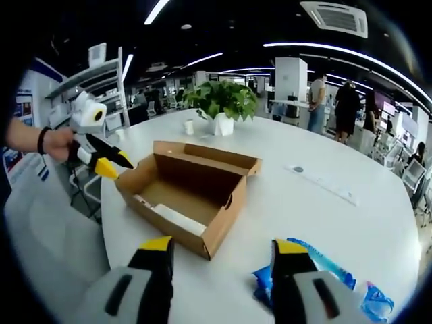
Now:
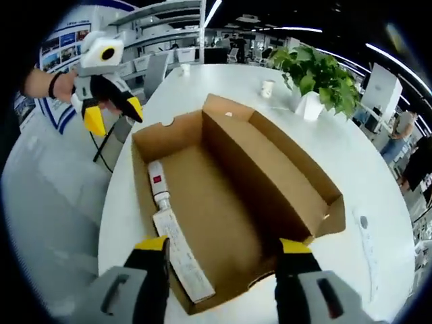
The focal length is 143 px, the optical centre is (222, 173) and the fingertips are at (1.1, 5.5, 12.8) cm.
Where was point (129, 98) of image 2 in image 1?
[119, 151]
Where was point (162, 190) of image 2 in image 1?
[150, 205]
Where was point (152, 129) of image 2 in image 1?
[127, 173]
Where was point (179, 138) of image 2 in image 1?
[145, 174]
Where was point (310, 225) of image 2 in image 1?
[241, 173]
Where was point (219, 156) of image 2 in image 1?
[175, 177]
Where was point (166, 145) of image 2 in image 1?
[139, 181]
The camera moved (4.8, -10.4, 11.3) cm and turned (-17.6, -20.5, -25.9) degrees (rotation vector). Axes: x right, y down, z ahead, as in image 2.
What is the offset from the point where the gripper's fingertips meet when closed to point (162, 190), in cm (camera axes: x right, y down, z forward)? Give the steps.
Match in image 1: (150, 205)
Lens distortion: large, but it has little effect on this depth
Without the rotation = (150, 205) rotated by (17.6, 20.5, 25.9) degrees = (208, 140)
Shift in y = 140 - 190 = -50 px
Pixels from centre = 140 - 173 = -33 px
Depth = (focal length × move down - pixels from centre × move ahead) / shift = (143 × (-10.4) - (-33) × 11.3) / (-50) = (-1487.2 - (-372.9)) / (-50) = -1114.3 / (-50) = 22.3 cm
Right of the camera ≈ -10.1 cm
Down from the camera ≈ 2.8 cm
Offset = (right, down, depth) - fingertips = (-10.1, 2.8, 22.3) - (1.1, 5.5, 12.8) = (-11.2, -2.7, 9.5) cm
If I closed now, would that point be between the fingertips? no
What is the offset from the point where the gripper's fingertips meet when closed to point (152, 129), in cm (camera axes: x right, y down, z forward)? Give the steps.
Match in image 1: (127, 173)
Lens distortion: too large to triangulate
Depth ≈ 24.0 cm
Right of the camera ≈ -13.3 cm
Down from the camera ≈ -8.4 cm
Offset = (right, down, depth) - fingertips = (-13.3, -8.4, 24.0) - (1.1, 5.5, 12.8) = (-14.4, -13.9, 11.2) cm
If I closed now, would that point be between the fingertips? no
